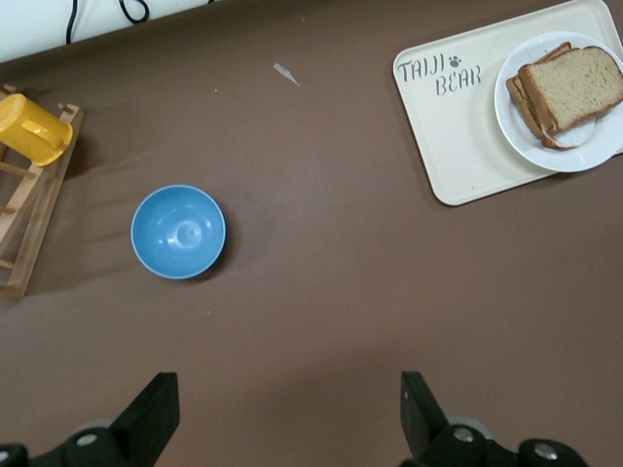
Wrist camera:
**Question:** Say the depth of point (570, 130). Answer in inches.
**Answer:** 23.9 in

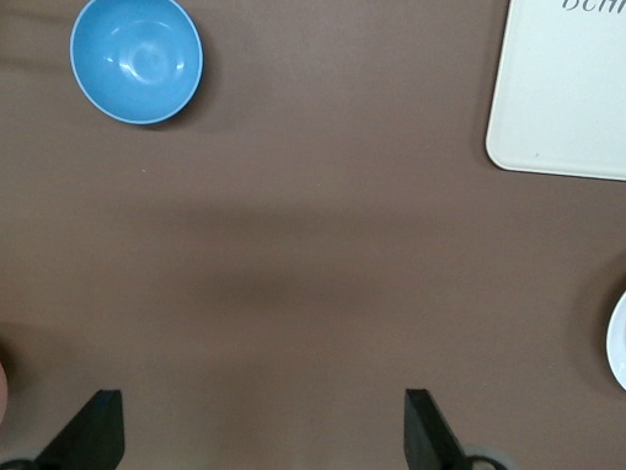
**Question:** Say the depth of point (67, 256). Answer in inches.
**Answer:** 22.9 in

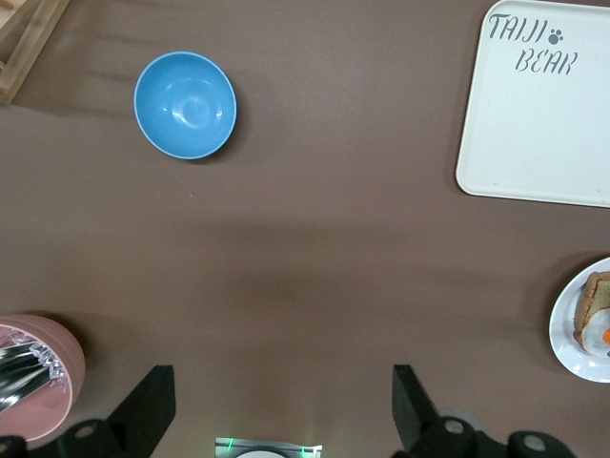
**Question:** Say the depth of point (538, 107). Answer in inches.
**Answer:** 20.9 in

